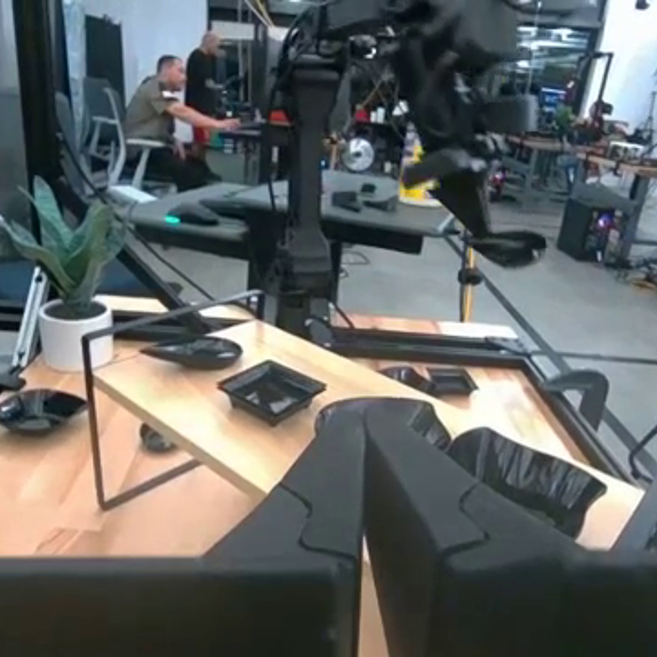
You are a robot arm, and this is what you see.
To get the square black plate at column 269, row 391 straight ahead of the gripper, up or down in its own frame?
down
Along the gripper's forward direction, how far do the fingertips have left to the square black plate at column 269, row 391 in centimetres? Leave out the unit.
31.6
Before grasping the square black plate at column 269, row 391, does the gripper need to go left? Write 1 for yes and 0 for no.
1
